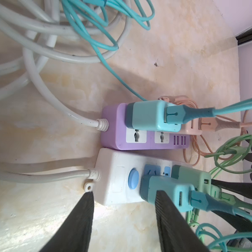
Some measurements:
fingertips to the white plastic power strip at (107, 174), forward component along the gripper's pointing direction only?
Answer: About 4.4 centimetres
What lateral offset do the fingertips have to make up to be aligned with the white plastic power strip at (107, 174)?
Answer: Left 1.5 centimetres
